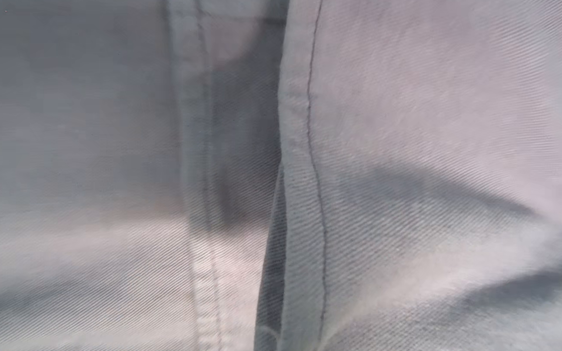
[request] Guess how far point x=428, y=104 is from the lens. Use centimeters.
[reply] Roughly 12.3 centimeters.
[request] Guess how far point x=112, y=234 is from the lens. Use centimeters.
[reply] Roughly 14.5 centimeters.
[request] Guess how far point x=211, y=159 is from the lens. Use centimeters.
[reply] Roughly 14.6 centimeters.
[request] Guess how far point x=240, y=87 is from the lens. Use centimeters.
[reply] Roughly 14.9 centimeters.
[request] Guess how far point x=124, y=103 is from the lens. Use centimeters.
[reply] Roughly 14.7 centimeters.
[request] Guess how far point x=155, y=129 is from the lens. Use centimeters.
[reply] Roughly 14.7 centimeters.
